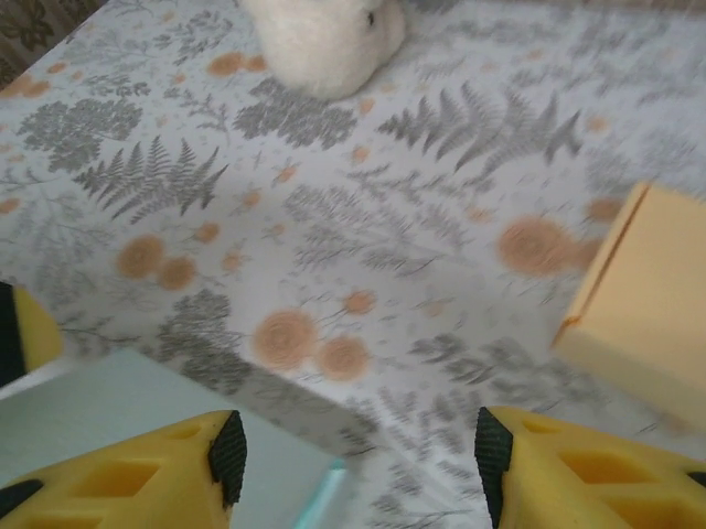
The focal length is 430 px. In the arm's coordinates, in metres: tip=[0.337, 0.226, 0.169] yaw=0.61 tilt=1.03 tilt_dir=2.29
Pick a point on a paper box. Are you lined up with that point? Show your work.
Paper box: at (633, 330)
Going straight down, the gripper lands at: (412, 494)
Gap right in the picture ≈ 0.113 m
Gap up in the picture ≈ 0.062 m
Picture right, in the arm's axes = (cos(yaw), sin(yaw)) = (cos(0.61), sin(0.61)) = (0.820, 0.573)
Picture up, in the arm's axes = (-sin(yaw), cos(yaw)) = (-0.573, 0.820)
Move = gap right × picture right + gap up × picture up = 0.113 × (0.820, 0.573) + 0.062 × (-0.573, 0.820) = (0.057, 0.116) m
New position = tip + move = (0.337, 0.226) + (0.057, 0.116) = (0.394, 0.342) m
Length of the move = √(0.057² + 0.116²) = 0.129 m
Lined up (within 0.02 m)? 0.129 ≥ 0.02, so no
